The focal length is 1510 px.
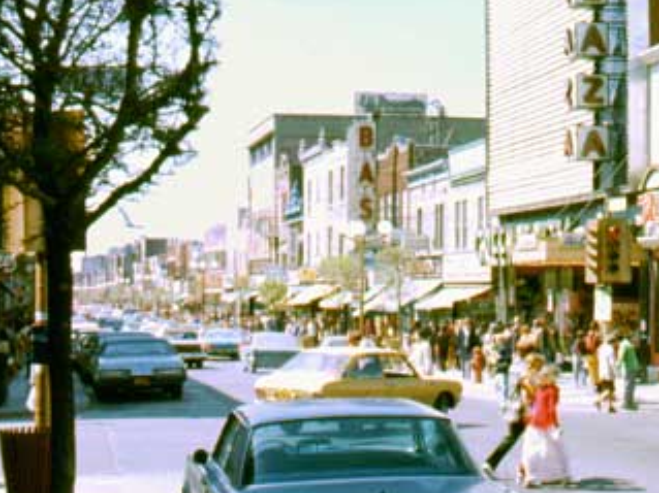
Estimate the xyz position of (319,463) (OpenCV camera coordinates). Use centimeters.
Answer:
(-6, 145, 1013)

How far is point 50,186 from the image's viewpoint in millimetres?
7676

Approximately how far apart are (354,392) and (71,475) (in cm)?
1863

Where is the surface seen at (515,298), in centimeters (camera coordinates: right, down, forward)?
(672, 187, 5432)

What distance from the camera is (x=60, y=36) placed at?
766 centimetres

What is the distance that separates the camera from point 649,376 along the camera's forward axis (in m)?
42.2

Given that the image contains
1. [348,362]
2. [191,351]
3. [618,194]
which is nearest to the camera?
[348,362]

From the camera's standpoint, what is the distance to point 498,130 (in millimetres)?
54985

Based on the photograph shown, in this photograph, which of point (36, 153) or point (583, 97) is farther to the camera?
point (583, 97)

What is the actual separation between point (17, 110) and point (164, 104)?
0.72 m

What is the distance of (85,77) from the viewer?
7808 millimetres

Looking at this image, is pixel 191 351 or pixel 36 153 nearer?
pixel 36 153

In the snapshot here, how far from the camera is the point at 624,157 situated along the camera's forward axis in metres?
44.0

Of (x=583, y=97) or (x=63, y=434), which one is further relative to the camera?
(x=583, y=97)

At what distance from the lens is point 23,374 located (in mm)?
46828

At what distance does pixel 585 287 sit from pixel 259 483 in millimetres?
40836

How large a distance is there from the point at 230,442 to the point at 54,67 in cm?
417

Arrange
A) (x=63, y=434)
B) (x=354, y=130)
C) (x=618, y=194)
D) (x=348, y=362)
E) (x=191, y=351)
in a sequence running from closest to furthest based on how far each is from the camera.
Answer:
(x=63, y=434) < (x=348, y=362) < (x=618, y=194) < (x=191, y=351) < (x=354, y=130)

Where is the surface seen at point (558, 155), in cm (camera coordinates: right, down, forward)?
(742, -295, 4849)

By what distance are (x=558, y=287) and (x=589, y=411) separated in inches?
775

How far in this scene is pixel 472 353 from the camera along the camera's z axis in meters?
46.2

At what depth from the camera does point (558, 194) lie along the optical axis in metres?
48.2

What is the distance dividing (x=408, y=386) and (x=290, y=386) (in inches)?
86.6
